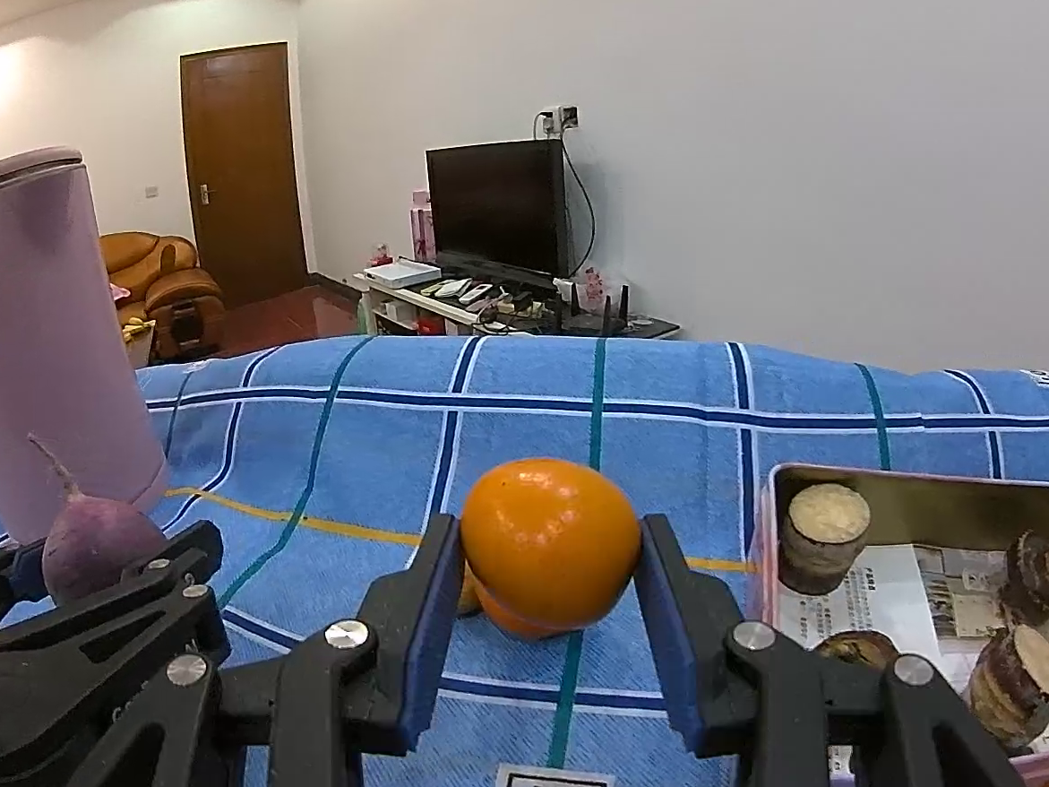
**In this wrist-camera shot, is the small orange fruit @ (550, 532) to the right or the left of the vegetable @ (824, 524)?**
left

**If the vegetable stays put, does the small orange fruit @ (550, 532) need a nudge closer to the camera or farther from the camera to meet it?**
farther

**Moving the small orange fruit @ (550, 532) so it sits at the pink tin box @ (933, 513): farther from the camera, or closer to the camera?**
farther

